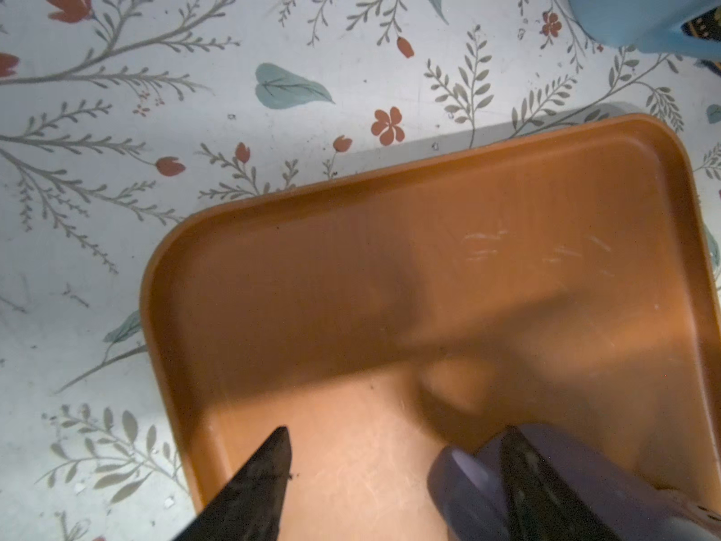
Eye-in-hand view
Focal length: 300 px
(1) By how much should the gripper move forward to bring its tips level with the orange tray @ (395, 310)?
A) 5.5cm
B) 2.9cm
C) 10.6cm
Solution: A) 5.5cm
